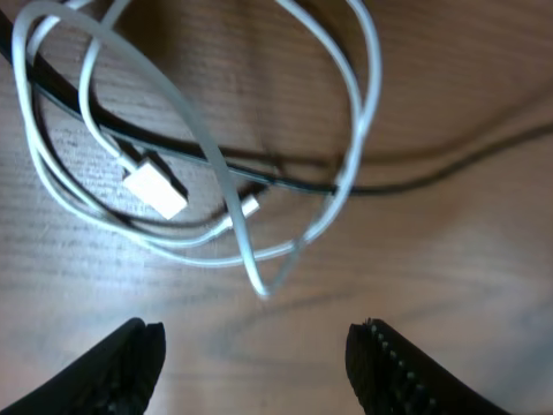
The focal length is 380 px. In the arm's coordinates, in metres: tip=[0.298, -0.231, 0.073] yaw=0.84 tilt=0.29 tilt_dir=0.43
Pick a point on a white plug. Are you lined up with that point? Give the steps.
White plug: pixel (148, 183)
Spot straight below the gripper: (206, 189)
Gap right in the image: about -0.023 m
Gap up in the image: about 0.008 m
Image right, in the arm's axes = (cos(yaw), sin(yaw)) = (cos(0.84), sin(0.84)) = (0.667, 0.745)
Image up, in the arm's axes = (-sin(yaw), cos(yaw)) = (-0.745, 0.667)
Move = gap right * image right + gap up * image up = -0.023 * (0.667, 0.745) + 0.008 * (-0.745, 0.667) = (-0.021, -0.012) m
New position = tip + move = (0.298, -0.231) + (-0.021, -0.012) = (0.277, -0.243) m
Length of the move = sqrt((-0.021)^2 + (-0.012)^2) = 0.024 m
Lined up (within 0.02 m)? 0.024 >= 0.02, so no
